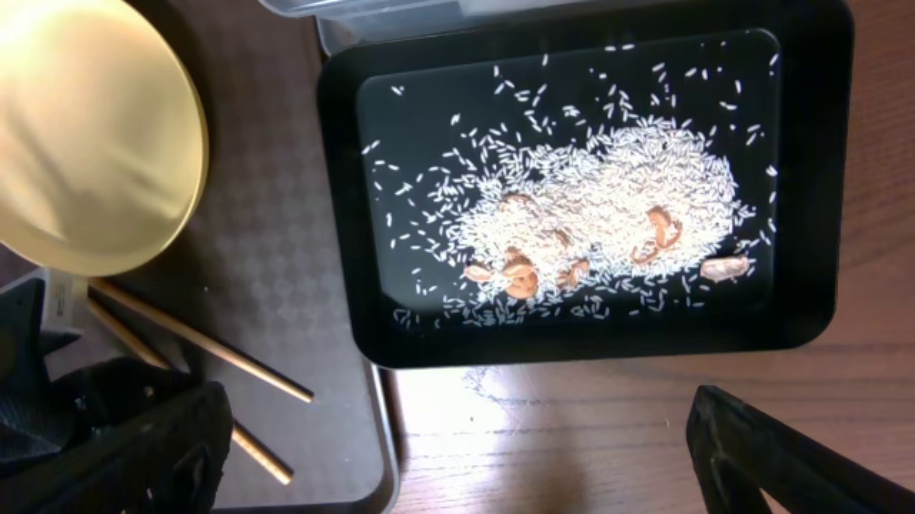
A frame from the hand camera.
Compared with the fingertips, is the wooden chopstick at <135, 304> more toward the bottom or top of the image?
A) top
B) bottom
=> A)
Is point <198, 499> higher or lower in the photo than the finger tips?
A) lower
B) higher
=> A)
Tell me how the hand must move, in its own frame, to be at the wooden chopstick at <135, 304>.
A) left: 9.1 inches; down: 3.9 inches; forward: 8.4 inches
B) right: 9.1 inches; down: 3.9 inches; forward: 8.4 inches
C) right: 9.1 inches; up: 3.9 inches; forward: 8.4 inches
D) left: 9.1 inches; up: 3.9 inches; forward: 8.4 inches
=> A)
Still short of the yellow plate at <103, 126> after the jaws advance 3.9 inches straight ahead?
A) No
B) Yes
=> B)
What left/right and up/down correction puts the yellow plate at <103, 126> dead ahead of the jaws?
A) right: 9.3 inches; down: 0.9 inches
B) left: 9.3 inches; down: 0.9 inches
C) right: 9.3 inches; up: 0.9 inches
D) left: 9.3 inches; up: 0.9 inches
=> D)
